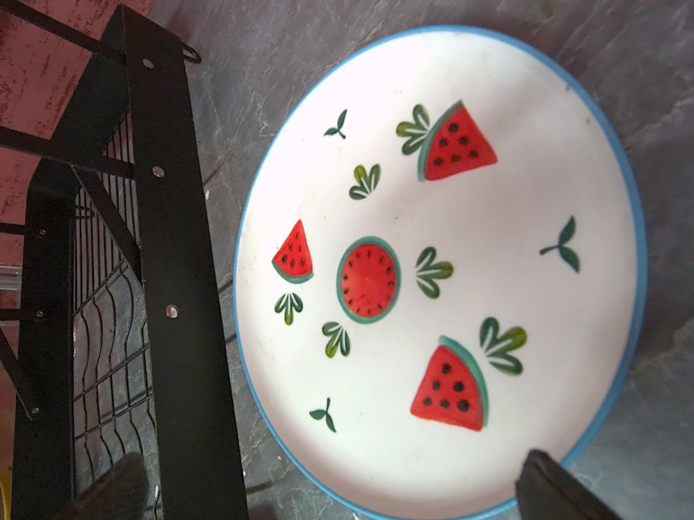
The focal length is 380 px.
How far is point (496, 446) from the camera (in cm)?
14.4
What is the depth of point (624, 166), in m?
0.12
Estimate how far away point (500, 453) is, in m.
0.14
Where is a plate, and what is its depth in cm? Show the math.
Location: (438, 279)
Edge pixels: (237, 247), (643, 305)
Apparent size = sqrt((643 - 237)^2 + (305 - 247)^2) = 410 px
Real size ≈ 19.8 cm
Distance from the camera = focal length * real size / apparent size = 380 * 19.8 / 410 = 18.4 cm
